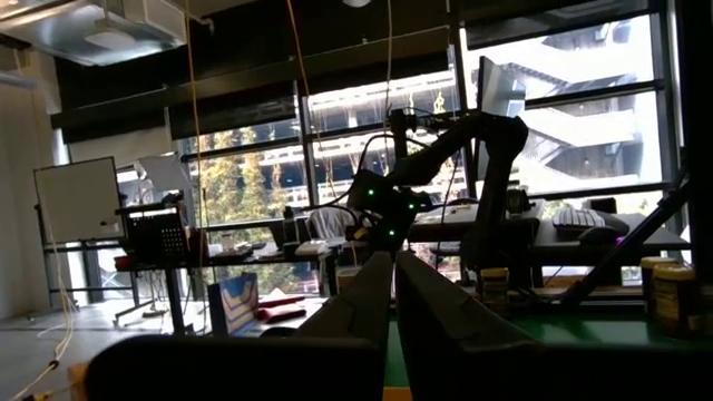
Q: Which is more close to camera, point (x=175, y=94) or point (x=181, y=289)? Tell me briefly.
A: point (x=181, y=289)
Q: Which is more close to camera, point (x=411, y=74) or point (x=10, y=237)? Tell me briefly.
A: point (x=411, y=74)
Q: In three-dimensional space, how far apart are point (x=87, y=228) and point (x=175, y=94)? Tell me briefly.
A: Just about 1.56 metres.
